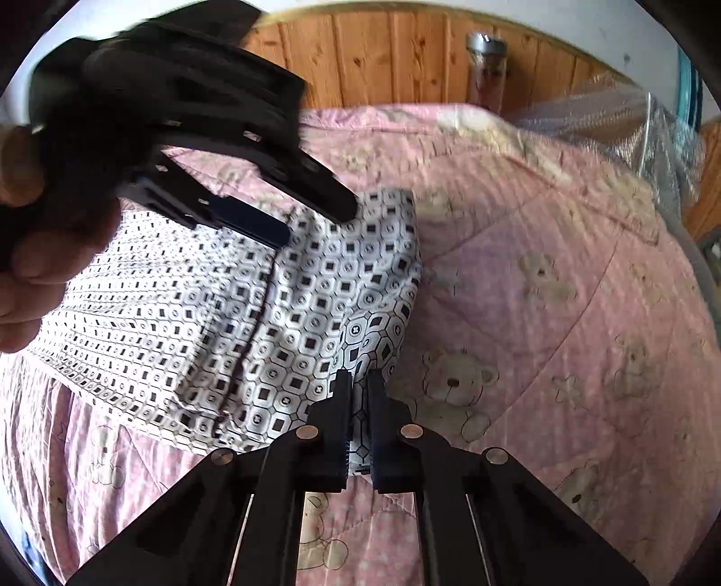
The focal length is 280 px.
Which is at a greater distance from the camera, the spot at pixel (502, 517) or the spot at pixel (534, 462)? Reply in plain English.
The spot at pixel (534, 462) sits farther back.

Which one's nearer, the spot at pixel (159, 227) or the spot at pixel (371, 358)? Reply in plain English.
The spot at pixel (371, 358) sits closer.

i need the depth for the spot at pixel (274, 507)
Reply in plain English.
Its depth is about 4.5 centimetres.

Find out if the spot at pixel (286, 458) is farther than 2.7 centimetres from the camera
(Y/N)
Y

